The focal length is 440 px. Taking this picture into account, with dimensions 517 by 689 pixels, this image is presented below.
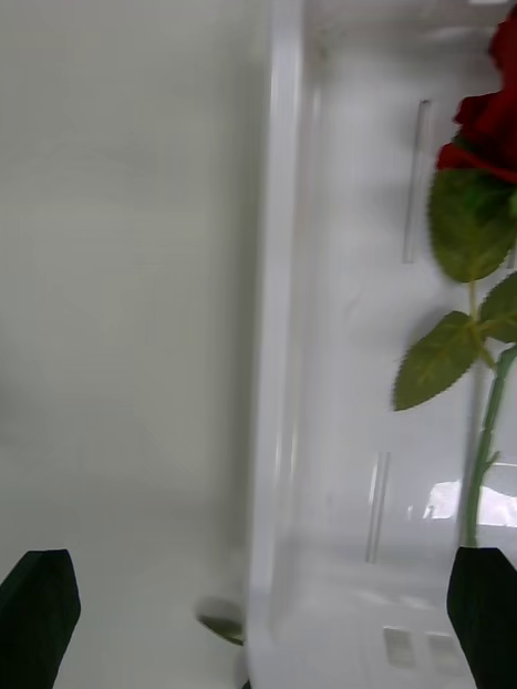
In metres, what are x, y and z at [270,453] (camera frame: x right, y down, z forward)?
(0.006, 0.054, 0.217)

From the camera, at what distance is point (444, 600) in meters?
0.258

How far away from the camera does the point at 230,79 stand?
21.5 cm

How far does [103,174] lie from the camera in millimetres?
233

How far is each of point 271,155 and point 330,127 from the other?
0.147 ft

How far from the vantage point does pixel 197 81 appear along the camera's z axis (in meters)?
0.217

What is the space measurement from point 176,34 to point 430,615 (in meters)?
0.350

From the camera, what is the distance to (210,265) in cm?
23.8

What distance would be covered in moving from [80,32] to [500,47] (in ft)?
0.641

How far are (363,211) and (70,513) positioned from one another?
263 mm

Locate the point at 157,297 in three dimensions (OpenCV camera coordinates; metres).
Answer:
(-0.057, -0.027, 0.246)

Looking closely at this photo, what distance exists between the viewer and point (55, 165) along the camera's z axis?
0.773ft

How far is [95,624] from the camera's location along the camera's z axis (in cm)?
30.8

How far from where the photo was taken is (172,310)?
24.6 centimetres

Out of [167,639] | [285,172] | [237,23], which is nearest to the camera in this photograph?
[285,172]

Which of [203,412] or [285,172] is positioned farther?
[203,412]

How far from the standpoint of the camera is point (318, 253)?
0.222 meters

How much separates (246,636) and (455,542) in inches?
5.14

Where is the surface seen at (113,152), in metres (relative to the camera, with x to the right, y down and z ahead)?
(-0.077, -0.102, 0.230)

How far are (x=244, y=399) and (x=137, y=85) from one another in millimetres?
176

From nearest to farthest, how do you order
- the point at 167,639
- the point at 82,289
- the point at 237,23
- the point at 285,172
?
the point at 285,172 < the point at 237,23 < the point at 82,289 < the point at 167,639

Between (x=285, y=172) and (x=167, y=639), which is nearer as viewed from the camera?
(x=285, y=172)

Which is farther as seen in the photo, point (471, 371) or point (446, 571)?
point (446, 571)
